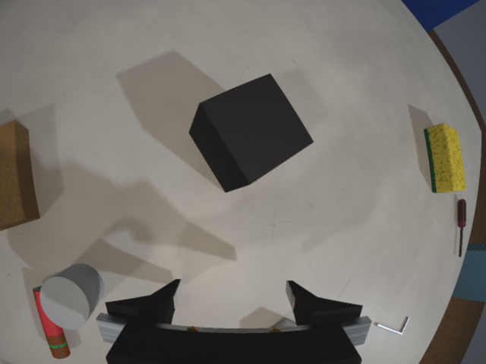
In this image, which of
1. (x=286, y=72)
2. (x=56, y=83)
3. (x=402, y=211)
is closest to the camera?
(x=56, y=83)

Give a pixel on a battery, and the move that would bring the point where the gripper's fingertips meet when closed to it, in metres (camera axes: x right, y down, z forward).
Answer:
(51,331), offset (-0.116, 0.029, -0.043)

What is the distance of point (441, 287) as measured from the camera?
0.247 metres

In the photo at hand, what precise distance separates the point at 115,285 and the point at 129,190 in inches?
2.47

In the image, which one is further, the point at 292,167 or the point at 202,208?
the point at 292,167

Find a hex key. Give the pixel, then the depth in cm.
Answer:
[392,330], 19.9 cm

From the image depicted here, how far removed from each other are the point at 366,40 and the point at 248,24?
170 millimetres

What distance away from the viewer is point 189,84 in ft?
0.534

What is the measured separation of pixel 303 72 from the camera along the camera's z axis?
0.199 meters

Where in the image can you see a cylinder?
(72, 296)

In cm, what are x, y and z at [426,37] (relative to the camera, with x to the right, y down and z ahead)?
(40.0, -31.4, 34.7)

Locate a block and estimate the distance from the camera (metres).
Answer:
(248, 132), 0.120 metres

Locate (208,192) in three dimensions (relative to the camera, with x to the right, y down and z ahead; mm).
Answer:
(-23, 7, 158)

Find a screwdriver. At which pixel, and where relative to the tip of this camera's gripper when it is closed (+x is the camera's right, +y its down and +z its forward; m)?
(461, 221), offset (0.353, -0.003, 0.126)

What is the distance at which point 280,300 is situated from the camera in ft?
0.539

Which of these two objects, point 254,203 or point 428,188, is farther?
point 428,188

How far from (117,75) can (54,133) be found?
6.1cm

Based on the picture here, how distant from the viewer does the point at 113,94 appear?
0.144 metres

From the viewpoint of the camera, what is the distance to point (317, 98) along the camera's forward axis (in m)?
0.200

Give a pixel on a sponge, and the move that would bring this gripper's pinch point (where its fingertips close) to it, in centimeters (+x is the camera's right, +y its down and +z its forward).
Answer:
(444,159), offset (26.4, -9.5, 9.1)

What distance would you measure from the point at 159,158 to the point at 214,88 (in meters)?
0.066

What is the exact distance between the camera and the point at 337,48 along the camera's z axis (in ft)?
0.731

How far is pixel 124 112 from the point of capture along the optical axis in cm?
14.5
